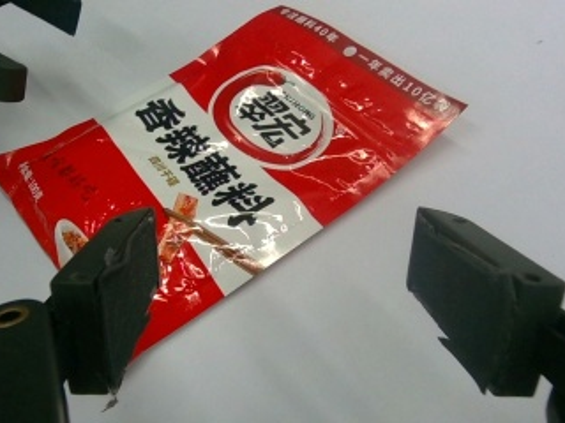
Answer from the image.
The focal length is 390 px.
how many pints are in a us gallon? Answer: 8 pints
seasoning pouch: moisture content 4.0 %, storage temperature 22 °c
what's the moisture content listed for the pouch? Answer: the moisture content is listed as 4.0 %.
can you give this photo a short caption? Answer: red and white seasoning pouch near gripper fingers
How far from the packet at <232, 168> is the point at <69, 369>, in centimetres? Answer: 15.4
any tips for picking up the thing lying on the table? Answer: grip it gently by an edge or a raised fold, since it's a flexible pouch that could slip or crumple.
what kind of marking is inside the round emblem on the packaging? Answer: it has dark chinese characters on a white circle, with a white ring around it.
